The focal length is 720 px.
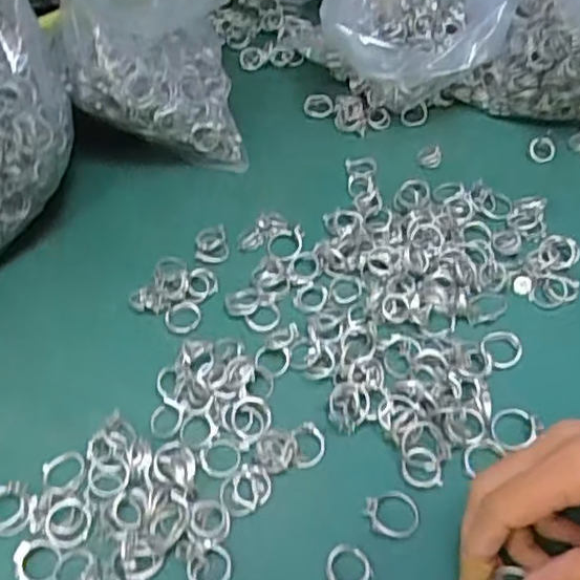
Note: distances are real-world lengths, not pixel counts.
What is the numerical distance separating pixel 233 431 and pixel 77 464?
83mm

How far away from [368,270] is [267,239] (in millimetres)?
74

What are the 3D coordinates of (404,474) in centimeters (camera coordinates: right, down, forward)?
(5.8, 9.3, 37.0)

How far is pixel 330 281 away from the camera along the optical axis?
458 millimetres

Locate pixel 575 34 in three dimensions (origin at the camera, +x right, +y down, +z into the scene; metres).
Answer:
(0.199, -0.179, 0.498)

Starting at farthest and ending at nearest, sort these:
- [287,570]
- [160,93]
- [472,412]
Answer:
[160,93], [472,412], [287,570]

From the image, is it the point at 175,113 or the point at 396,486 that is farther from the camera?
the point at 175,113

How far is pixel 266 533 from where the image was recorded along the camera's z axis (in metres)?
0.356

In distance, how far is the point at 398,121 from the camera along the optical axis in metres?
0.563

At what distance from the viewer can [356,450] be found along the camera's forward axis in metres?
0.383

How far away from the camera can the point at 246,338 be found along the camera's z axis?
43.2 centimetres

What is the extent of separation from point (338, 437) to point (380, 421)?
0.079ft

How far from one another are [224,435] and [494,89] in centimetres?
34.6

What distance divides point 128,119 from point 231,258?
0.127 metres

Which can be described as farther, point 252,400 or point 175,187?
point 175,187

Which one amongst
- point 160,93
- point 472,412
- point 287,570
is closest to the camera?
point 287,570

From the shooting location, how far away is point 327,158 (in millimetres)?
550

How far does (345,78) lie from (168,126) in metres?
0.171

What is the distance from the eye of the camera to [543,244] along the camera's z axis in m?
0.458

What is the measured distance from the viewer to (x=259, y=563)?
0.347m

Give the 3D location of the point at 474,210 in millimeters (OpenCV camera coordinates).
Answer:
(125, -54, 487)

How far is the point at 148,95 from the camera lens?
0.494m

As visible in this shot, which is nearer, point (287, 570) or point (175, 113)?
point (287, 570)
